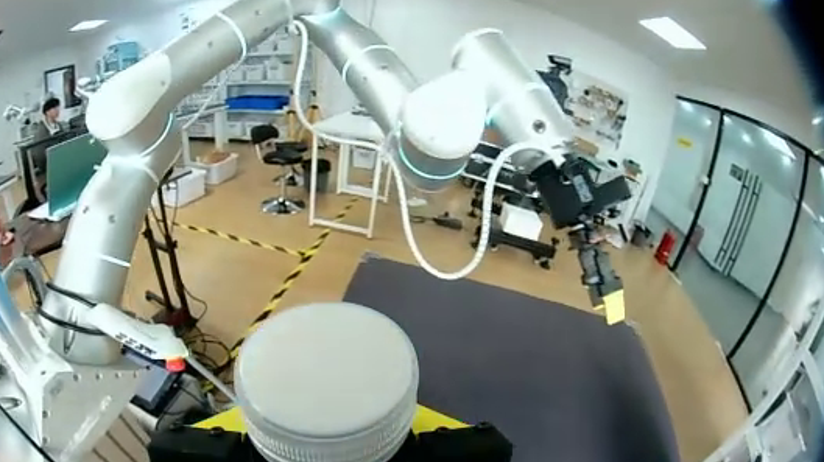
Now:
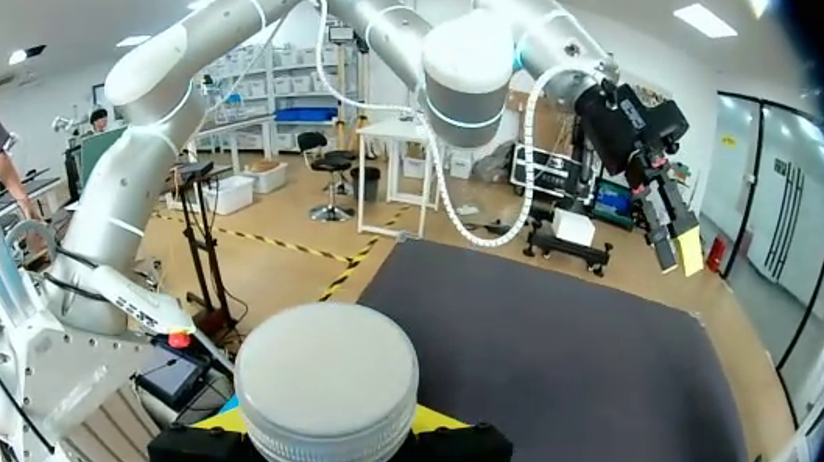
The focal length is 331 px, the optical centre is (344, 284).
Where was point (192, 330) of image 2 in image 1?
[185, 355]
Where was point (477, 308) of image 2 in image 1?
[433, 327]
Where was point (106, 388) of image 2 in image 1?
[111, 414]
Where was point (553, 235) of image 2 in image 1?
[501, 229]
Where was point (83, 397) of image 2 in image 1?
[92, 427]
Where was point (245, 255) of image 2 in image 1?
[198, 250]
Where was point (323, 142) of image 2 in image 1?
[275, 133]
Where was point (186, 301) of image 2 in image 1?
[144, 299]
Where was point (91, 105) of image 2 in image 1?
[42, 92]
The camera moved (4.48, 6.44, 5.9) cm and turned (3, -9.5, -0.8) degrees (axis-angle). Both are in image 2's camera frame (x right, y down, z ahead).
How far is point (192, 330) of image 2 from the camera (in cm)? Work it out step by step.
Same point in image 1: (185, 355)
Lens distortion: too large to triangulate
Estimated depth ≈ 41.1 cm
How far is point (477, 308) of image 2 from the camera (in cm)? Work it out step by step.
Same point in image 1: (433, 327)
Lens distortion: small
Corrected for the turn = (433, 327) rotated by (-3, 9.5, 0.8) degrees = (495, 350)
Disparity in y = 350 − 308 = 42 px
Pixels from centre = 350 − 284 = 66 px
Depth = (focal length × move down − pixels from centre × move ahead) / disparity = (331 × 6.44 − 66 × 5.9) / 42 = (2131.64 − 389.4) / 42 = 1742.24 / 42 = 41.5 cm
